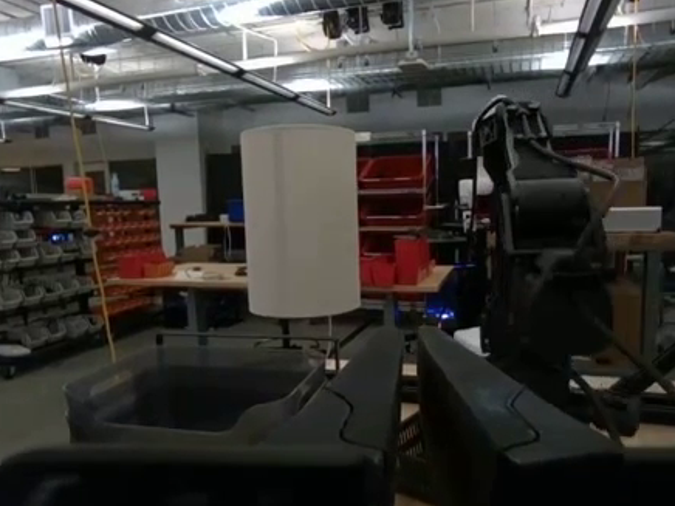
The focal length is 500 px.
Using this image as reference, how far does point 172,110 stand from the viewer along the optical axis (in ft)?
16.682

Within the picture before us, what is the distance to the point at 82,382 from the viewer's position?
443 mm

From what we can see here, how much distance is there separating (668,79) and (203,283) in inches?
176.55

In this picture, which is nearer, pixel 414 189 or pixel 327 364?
pixel 327 364

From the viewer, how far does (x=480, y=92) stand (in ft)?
15.685

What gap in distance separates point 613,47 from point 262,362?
4505 millimetres

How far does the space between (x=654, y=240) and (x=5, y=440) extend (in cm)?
323.5

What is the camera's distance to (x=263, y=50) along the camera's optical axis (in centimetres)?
426.8

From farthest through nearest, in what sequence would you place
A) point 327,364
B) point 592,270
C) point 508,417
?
point 327,364 > point 592,270 > point 508,417

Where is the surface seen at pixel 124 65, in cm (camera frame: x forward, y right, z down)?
(454.5, -185.9, -164.2)

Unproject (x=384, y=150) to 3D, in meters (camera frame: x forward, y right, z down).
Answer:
(4.971, 0.474, -1.010)

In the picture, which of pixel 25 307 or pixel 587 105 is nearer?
pixel 25 307

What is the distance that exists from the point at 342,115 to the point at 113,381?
4.775m

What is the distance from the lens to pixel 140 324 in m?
4.056

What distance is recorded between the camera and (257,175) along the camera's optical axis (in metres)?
0.683

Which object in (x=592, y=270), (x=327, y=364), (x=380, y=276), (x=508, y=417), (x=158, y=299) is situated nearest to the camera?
(x=508, y=417)

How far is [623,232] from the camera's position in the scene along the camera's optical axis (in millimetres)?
2369

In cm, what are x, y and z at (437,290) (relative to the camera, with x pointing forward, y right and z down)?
(232.5, 47.0, 17.4)

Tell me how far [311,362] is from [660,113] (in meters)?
5.163

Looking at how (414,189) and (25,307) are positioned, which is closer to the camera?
(25,307)

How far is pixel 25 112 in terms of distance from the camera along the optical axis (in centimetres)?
494.6

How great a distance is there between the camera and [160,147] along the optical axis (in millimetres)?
5105

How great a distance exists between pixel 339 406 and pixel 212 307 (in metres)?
3.915
